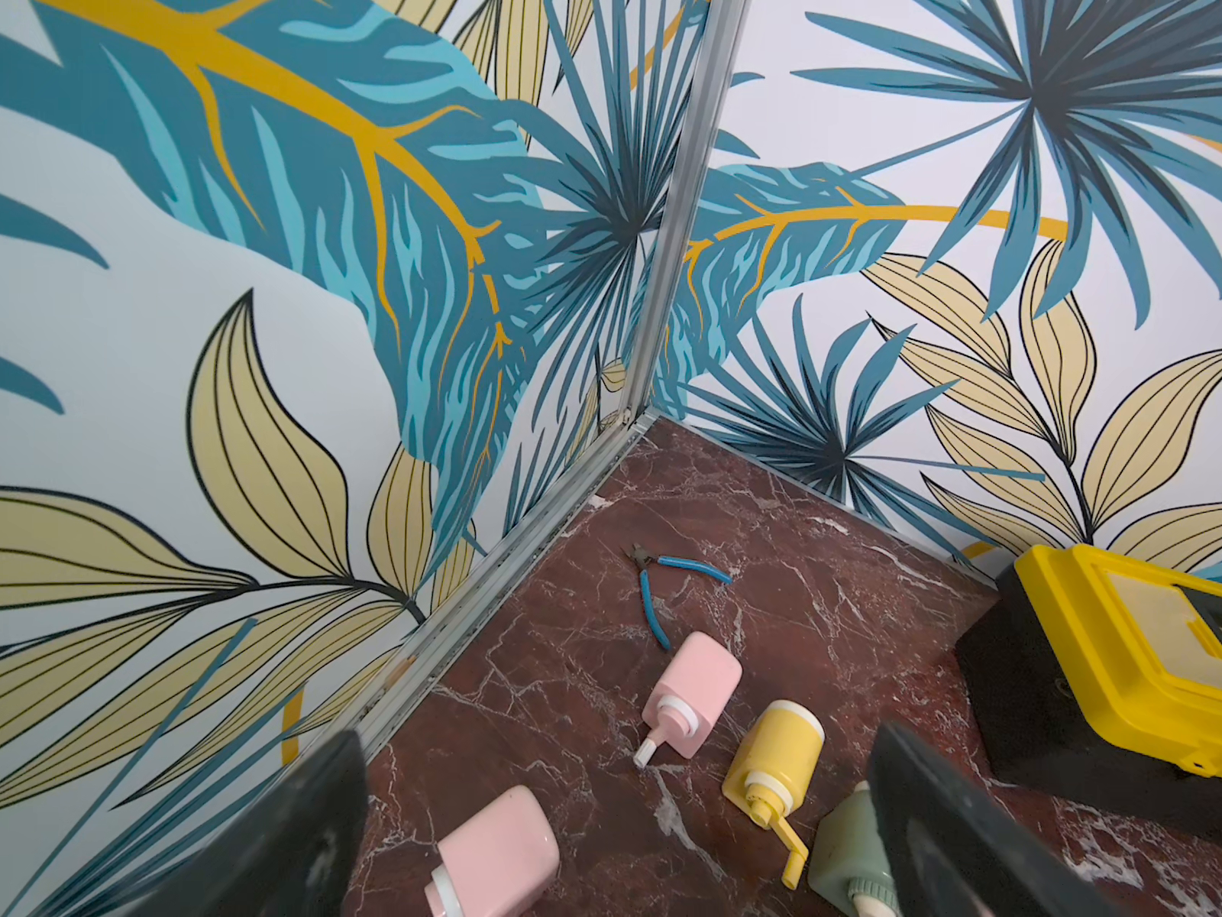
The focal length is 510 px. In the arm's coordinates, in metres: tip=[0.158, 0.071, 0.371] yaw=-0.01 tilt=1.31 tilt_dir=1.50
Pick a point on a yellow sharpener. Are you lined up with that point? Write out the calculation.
Yellow sharpener: pixel (770, 772)
Spot straight below the gripper: below the image
Offset right in the image ≈ 0.186 m
Offset up in the image ≈ 0.100 m
Image right, in the arm's axes = (cos(yaw), sin(yaw)) = (cos(-0.01), sin(-0.01)) = (1.000, -0.010)
Image up, in the arm's axes = (-sin(yaw), cos(yaw)) = (0.010, 1.000)
Move = offset right × image right + offset up × image up = 0.186 × (1.000, -0.010) + 0.100 × (0.010, 1.000) = (0.187, 0.098) m
Target = tip + move = (0.158, 0.071) + (0.187, 0.098) = (0.345, 0.169) m
Distance to move = √(0.187² + 0.098²) = 0.211 m
Lined up (within 0.02 m)? 0.211 ≥ 0.02, so no
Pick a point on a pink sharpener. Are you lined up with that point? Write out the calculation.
Pink sharpener: pixel (689, 695)
Spot straight below the gripper: below the image
Offset right in the image ≈ 0.129 m
Offset up in the image ≈ 0.149 m
Image right, in the arm's axes = (cos(yaw), sin(yaw)) = (cos(-0.01), sin(-0.01)) = (1.000, -0.010)
Image up, in the arm's axes = (-sin(yaw), cos(yaw)) = (0.010, 1.000)
Move = offset right × image right + offset up × image up = 0.129 × (1.000, -0.010) + 0.149 × (0.010, 1.000) = (0.130, 0.148) m
Target = tip + move = (0.158, 0.071) + (0.130, 0.148) = (0.288, 0.219) m
Distance to move = √(0.130² + 0.148²) = 0.197 m
Lined up (within 0.02 m)? 0.197 ≥ 0.02, so no
